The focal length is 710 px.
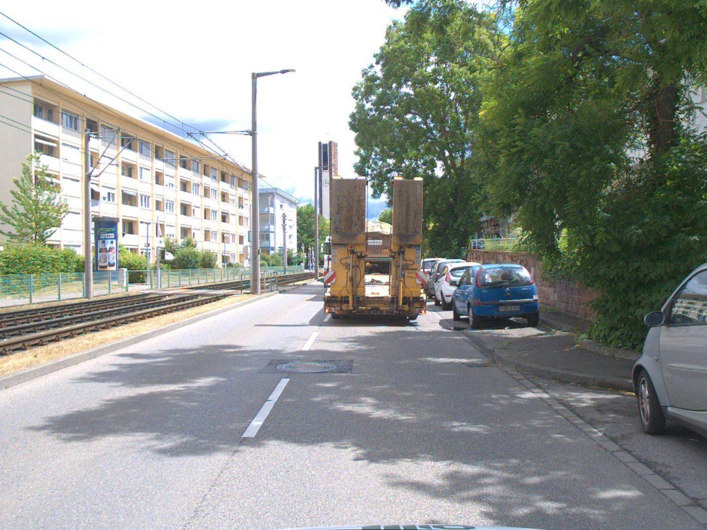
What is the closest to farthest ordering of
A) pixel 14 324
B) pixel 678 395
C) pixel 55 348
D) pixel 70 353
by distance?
pixel 678 395
pixel 70 353
pixel 55 348
pixel 14 324

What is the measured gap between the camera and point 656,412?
6.26m

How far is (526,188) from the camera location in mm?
9637

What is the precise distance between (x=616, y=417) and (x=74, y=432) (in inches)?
201

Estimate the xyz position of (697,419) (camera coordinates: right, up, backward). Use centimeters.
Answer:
(278, -119, -567)

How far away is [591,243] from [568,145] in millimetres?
1266

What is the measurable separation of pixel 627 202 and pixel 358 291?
8176mm

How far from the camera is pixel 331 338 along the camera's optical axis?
14.5 m

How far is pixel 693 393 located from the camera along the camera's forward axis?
5563 millimetres

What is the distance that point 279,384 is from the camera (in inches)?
353

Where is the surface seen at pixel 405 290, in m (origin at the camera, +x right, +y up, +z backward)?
(1.27, -0.58, -17.25)

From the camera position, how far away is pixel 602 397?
8015 mm

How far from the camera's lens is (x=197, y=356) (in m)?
11.8

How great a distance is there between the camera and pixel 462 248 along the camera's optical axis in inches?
1607

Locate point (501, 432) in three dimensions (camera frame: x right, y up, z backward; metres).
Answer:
(1.37, -1.47, -6.56)

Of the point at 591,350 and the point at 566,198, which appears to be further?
the point at 591,350

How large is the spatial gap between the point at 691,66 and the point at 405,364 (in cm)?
583

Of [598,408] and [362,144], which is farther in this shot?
[362,144]

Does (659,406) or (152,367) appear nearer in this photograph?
(659,406)

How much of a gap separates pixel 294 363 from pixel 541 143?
4.83 meters

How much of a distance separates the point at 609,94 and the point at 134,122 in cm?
6443

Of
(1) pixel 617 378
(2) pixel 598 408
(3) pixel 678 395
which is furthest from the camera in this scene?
(1) pixel 617 378

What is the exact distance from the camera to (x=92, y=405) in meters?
7.81
